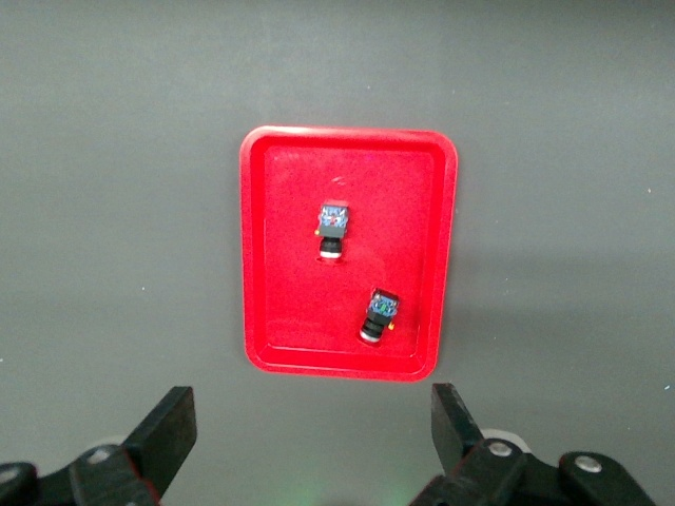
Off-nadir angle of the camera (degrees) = 14°
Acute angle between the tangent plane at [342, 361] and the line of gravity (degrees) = 30°
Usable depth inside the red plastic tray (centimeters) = 2.3 cm
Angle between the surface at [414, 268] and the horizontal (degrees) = 0°
